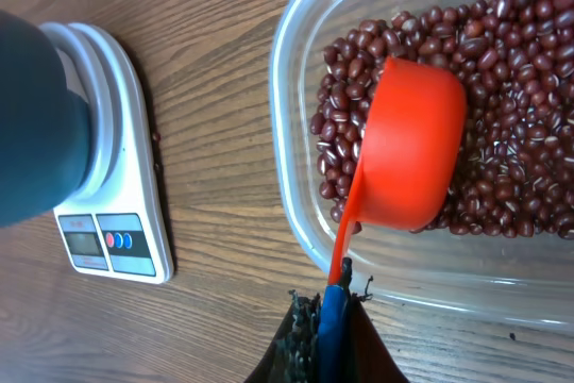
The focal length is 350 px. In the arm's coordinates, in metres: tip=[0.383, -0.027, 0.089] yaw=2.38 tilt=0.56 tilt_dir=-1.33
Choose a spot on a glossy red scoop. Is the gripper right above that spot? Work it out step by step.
Glossy red scoop: pixel (417, 115)
Spot straight below the gripper: (426, 235)
Offset right in the picture ≈ 0.012 m (measured in the arm's xy plane; from this camera angle, the point appears left of the landing spot)
Offset up in the picture ≈ 0.056 m
Picture right, in the arm's axes = (cos(yaw), sin(yaw)) = (cos(2.38), sin(2.38)) = (-0.724, 0.690)
Picture up, in the arm's axes = (-sin(yaw), cos(yaw)) = (-0.690, -0.724)
Move = offset right · picture right + offset up · picture up = 0.012 · (-0.724, 0.690) + 0.056 · (-0.690, -0.724) = (-0.047, -0.032) m
Target = tip + move = (0.383, -0.027) + (-0.047, -0.032) = (0.336, -0.059) m
Distance to move = √((-0.047)² + (-0.032)²) = 0.057 m
Lined up (within 0.02 m)? 0.057 ≥ 0.02, so no
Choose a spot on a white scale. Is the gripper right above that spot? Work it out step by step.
White scale: pixel (110, 217)
Spot straight below the gripper: (426, 235)
Offset right in the picture ≈ -0.264 m
Offset up in the picture ≈ -0.016 m (measured in the arm's xy plane; from this camera angle, the point appears above the landing spot)
Picture right, in the arm's axes = (cos(yaw), sin(yaw)) = (cos(2.38), sin(2.38)) = (-0.724, 0.690)
Picture up, in the arm's axes = (-sin(yaw), cos(yaw)) = (-0.690, -0.724)
Move = offset right · picture right + offset up · picture up = -0.264 · (-0.724, 0.690) + (-0.016) · (-0.690, -0.724) = (0.202, -0.171) m
Target = tip + move = (0.383, -0.027) + (0.202, -0.171) = (0.585, -0.198) m
Distance to move = √(0.202² + (-0.171)²) = 0.265 m
Lined up (within 0.02 m)? 0.265 ≥ 0.02, so no
